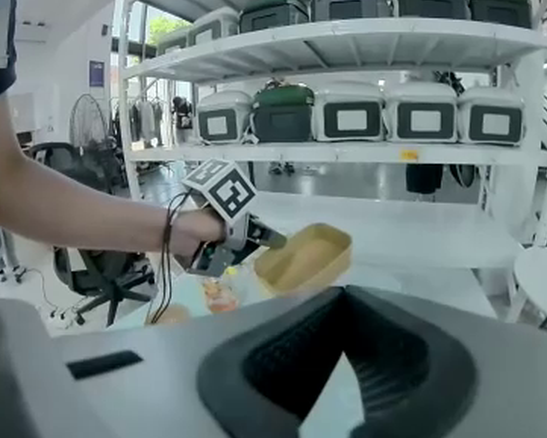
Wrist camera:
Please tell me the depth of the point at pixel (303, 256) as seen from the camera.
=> Approximately 44.4cm.
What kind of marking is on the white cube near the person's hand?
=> It has black-and-white square patterns that look like fiducial markers.
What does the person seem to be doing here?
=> Handling a tan container with a hand-held gripper
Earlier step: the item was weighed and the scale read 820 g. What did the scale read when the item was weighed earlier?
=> 820 g
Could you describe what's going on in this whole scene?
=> A person's arm reaches in from the left, holding a gripper device over a white surface with an open tan container on it. Behind it are white shelves lined with similar bins, most of them pale with dark fronts, in a bright room with an office chair and a fan. The dark, ridged jaws of the camera's own gripper fill the bottom of the view.
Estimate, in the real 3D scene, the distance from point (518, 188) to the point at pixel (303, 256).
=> Approximately 126.7cm.
